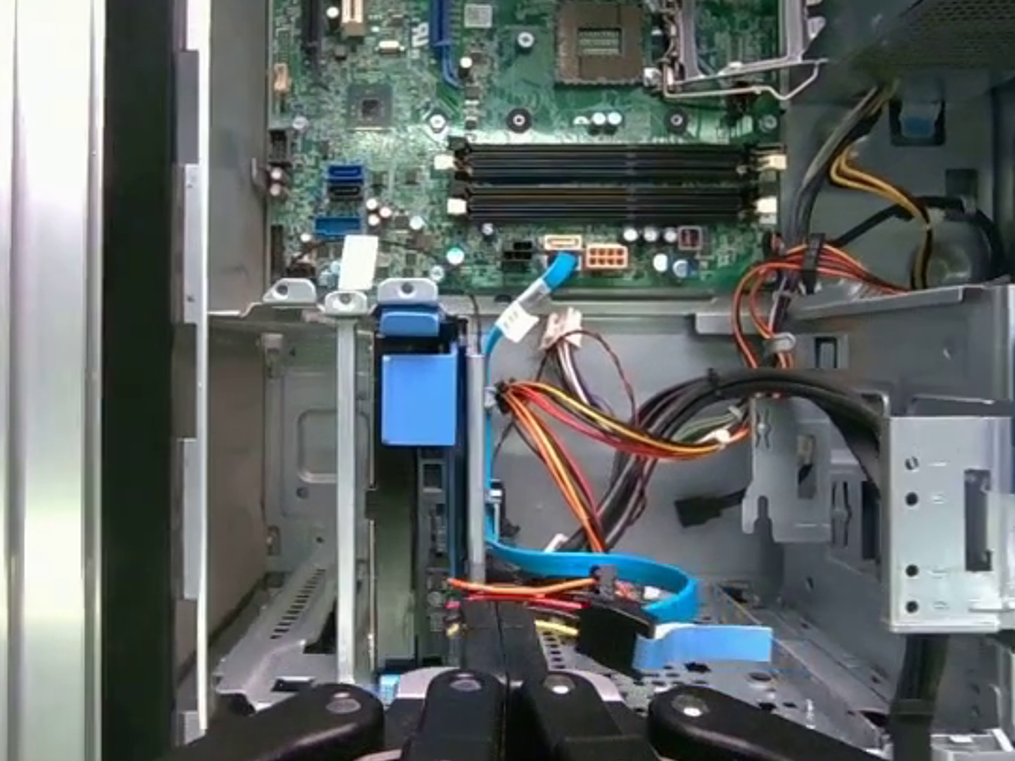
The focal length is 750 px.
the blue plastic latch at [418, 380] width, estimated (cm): 2.2
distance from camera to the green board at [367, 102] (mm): 357
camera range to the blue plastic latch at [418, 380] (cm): 21.5
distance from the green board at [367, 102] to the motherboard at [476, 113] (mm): 53
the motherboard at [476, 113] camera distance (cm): 35.7
